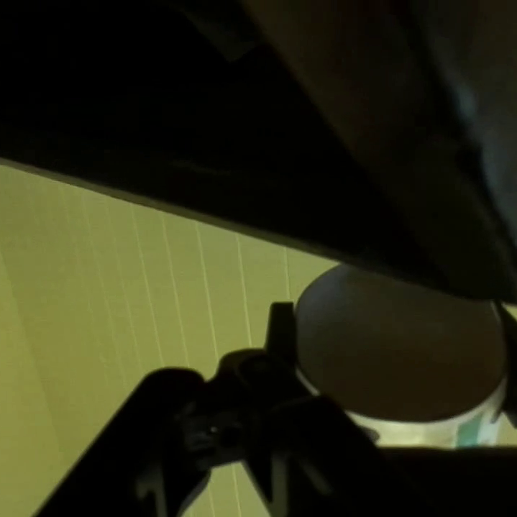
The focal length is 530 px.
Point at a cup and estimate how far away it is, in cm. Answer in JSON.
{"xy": [403, 353], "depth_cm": 13.9}
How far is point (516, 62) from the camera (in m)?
0.063
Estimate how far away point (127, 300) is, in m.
0.921
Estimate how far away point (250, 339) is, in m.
0.707
